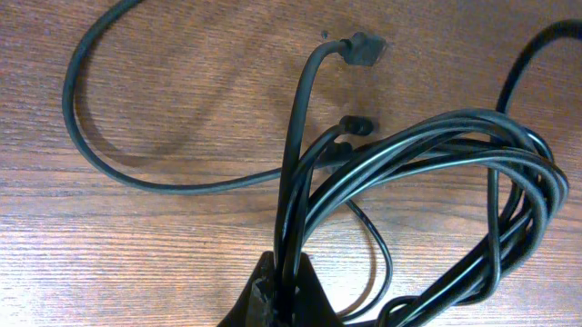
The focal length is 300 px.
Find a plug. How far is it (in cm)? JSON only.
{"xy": [362, 53], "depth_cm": 16.1}
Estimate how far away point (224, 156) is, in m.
0.150
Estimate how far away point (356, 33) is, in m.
0.159
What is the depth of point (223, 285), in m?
0.156
